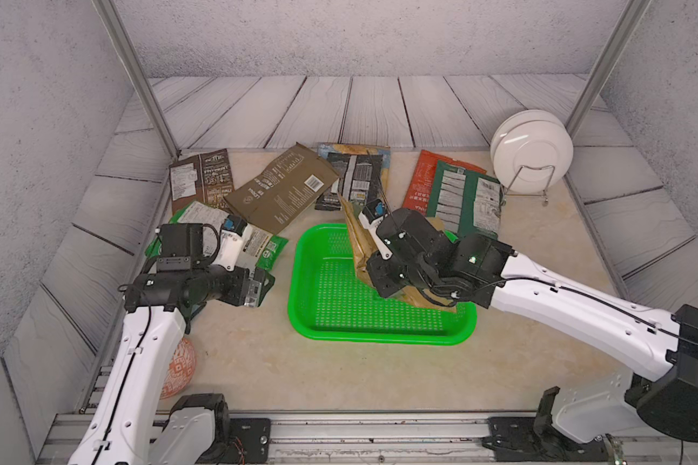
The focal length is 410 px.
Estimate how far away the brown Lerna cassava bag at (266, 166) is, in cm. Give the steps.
Opposite edges: (235, 190), (297, 141)
Actual size ≈ 23.0 cm
Size in the image = sqrt((297 - 235)^2 + (190 - 141)^2) = 79 px
Depth = focal length * actual size / size in the image = 410 * 23.0 / 79 = 119.4 cm
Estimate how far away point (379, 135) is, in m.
1.233
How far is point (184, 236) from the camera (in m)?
0.607
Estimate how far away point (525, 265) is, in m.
0.494
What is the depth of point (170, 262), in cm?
59.8
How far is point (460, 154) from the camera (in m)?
1.237
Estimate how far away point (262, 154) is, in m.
1.237
